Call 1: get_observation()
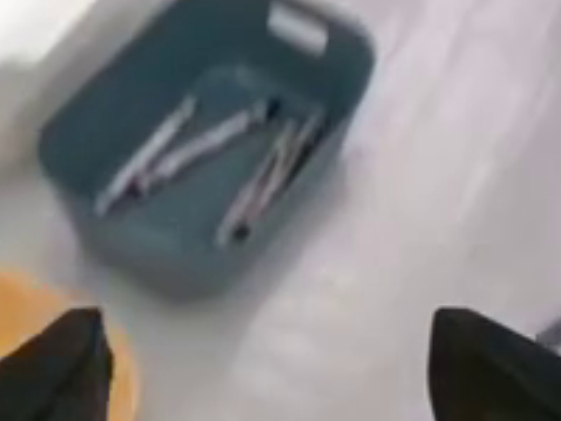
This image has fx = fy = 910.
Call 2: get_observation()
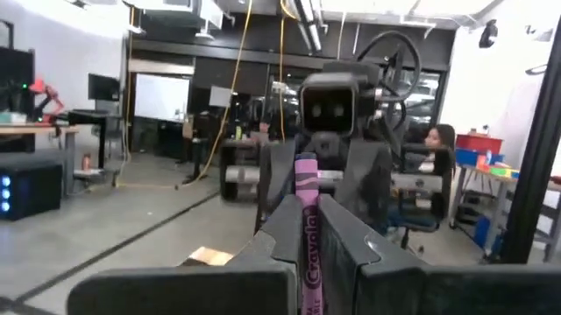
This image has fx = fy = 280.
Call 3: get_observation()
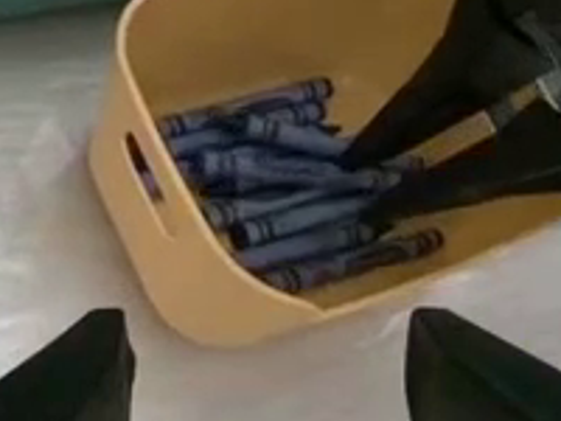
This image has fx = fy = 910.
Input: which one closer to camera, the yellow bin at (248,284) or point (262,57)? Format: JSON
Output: {"answer": "yellow bin at (248,284)"}
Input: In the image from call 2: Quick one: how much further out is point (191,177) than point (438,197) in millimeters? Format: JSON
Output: {"answer_mm": 3737}
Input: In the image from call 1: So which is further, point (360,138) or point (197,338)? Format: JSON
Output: {"answer": "point (360,138)"}
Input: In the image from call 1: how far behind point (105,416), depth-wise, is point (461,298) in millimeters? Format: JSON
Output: {"answer_mm": 335}
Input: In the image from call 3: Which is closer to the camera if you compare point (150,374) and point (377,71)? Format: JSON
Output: {"answer": "point (150,374)"}
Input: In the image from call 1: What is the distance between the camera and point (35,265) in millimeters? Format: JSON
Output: {"answer_mm": 427}
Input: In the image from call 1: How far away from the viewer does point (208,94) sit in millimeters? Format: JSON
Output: {"answer_mm": 473}
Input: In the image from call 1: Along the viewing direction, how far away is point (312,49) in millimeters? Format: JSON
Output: {"answer_mm": 452}
